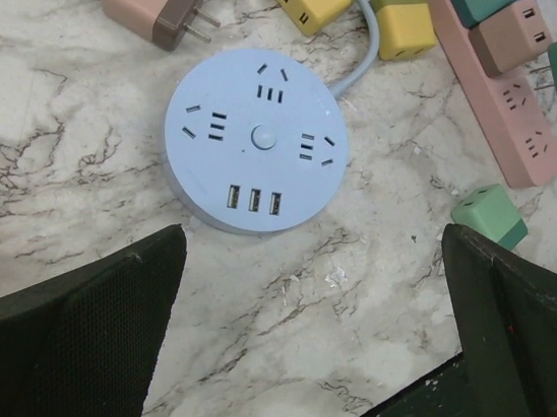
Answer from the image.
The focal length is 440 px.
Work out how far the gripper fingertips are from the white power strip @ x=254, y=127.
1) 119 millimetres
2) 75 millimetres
1) 119 millimetres
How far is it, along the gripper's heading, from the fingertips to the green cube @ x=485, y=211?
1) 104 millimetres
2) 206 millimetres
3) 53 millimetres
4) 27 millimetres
1) 104 millimetres
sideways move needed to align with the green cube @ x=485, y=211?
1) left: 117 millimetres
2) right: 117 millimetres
2) right: 117 millimetres
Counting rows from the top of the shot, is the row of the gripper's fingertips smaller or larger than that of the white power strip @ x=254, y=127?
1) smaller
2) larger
2) larger
